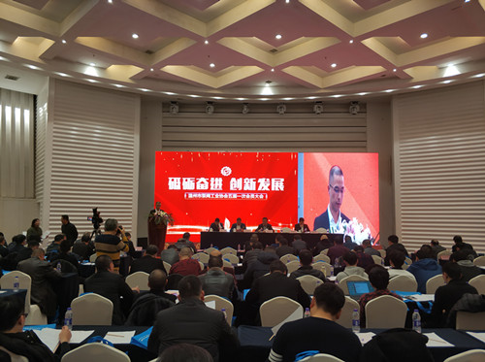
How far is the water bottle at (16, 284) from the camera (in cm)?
517.1
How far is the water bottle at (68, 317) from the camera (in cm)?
319.9
